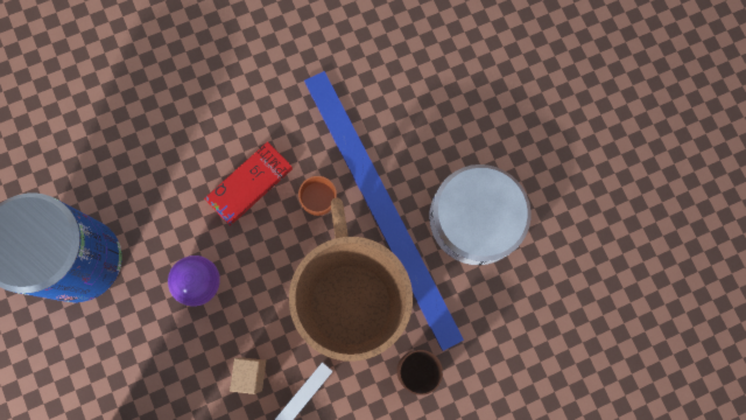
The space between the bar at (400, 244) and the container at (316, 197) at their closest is 0.02 meters.
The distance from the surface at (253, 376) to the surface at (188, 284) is 0.09 meters.
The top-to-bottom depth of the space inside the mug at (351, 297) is 0.08 meters.
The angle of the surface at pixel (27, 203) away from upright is 88°.
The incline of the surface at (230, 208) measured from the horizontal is 0°.
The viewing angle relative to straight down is 11°.
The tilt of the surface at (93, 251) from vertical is 0°.
